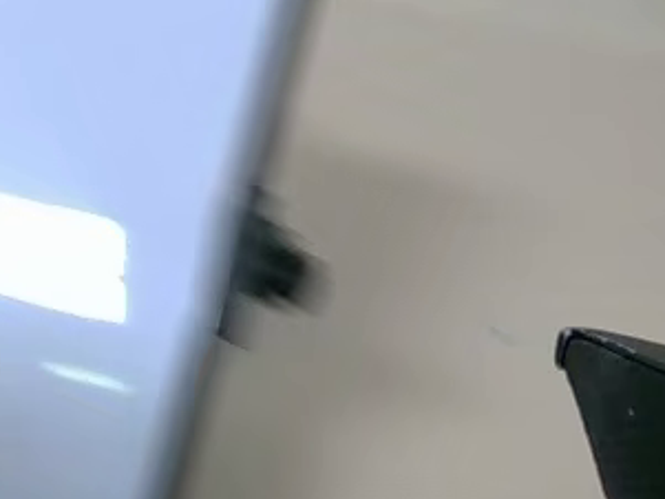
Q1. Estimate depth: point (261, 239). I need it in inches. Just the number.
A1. 7.9

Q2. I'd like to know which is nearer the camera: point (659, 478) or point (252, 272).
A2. point (659, 478)

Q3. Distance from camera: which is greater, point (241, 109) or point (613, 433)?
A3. point (241, 109)

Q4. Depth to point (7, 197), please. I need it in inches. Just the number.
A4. 7.5

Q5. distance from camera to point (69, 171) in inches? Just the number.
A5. 7.6

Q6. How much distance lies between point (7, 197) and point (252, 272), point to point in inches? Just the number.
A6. 2.3

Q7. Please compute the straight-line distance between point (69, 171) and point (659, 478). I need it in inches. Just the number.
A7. 5.6

